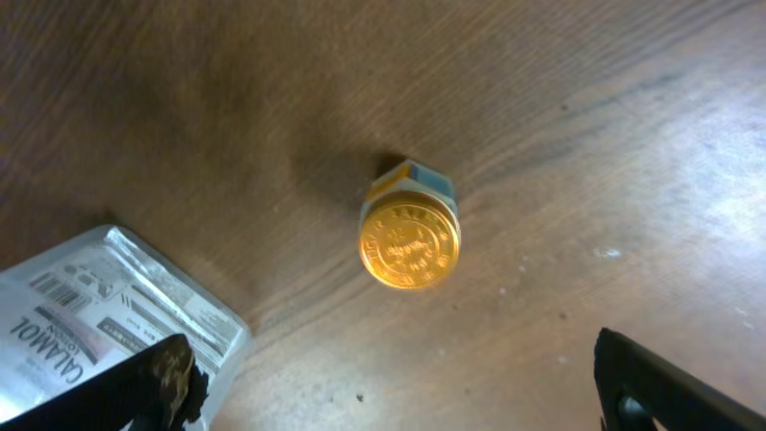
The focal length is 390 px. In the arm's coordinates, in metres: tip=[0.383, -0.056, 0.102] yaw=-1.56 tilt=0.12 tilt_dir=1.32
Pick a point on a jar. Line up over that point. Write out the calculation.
Jar: pixel (408, 240)
Where the gripper would land: (398, 245)
Error right in the picture ≈ 0.004 m
Error up in the picture ≈ 0.003 m
Picture right, in the arm's axes = (cos(yaw), sin(yaw)) = (cos(-1.56), sin(-1.56)) = (0.011, -1.000)
Picture up, in the arm's axes = (-sin(yaw), cos(yaw)) = (1.000, 0.011)
Move = error right × picture right + error up × picture up = 0.004 × (0.011, -1.000) + 0.003 × (1.000, 0.011) = (0.003, -0.004) m
New position = tip + move = (0.383, -0.056) + (0.003, -0.004) = (0.386, -0.060) m
Length of the move = √(0.003² + (-0.004)²) = 0.005 m
Lined up already (within 0.02 m)? 0.005 < 0.02, so yes
